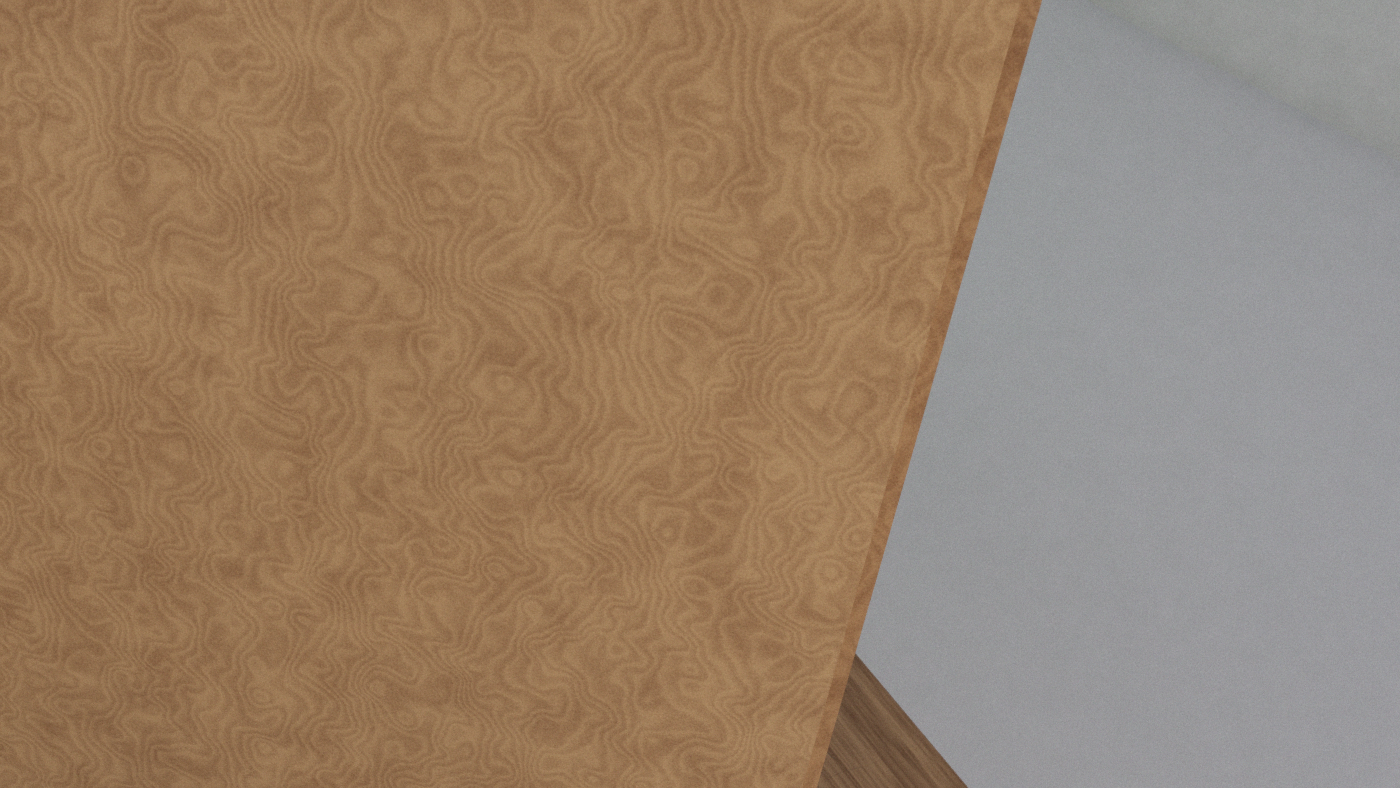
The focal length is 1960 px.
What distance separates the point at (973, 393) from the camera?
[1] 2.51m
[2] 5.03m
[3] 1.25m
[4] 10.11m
[1] 2.51m
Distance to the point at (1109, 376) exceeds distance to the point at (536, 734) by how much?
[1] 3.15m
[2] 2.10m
[2] 2.10m
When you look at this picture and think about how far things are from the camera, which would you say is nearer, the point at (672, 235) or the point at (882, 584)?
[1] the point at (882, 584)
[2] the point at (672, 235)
[2] the point at (672, 235)
